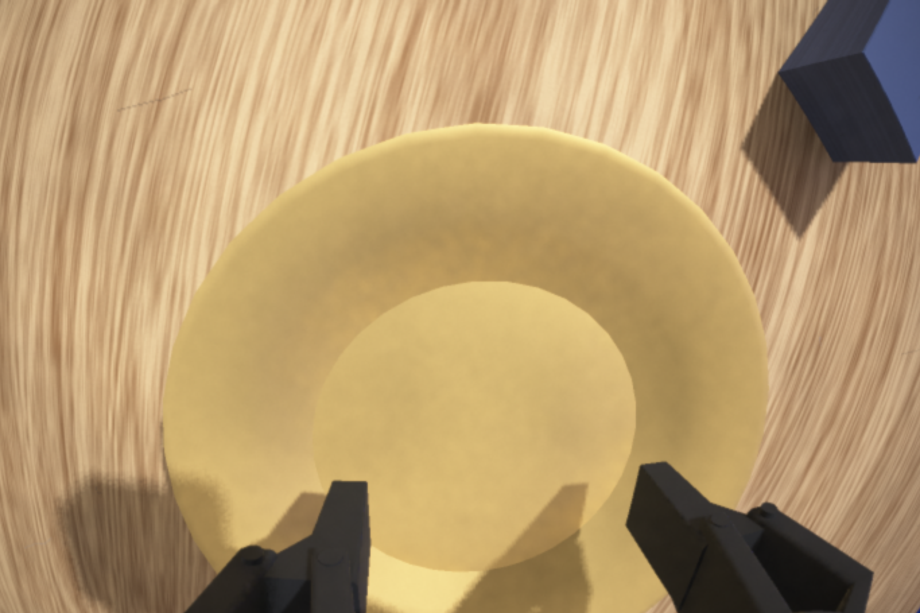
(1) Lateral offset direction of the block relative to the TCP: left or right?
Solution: Right
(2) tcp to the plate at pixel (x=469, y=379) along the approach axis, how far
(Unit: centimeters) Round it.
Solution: 2 cm
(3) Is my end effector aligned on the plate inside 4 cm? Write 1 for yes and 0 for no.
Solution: 1
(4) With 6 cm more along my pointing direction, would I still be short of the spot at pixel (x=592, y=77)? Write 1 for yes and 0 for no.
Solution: 0
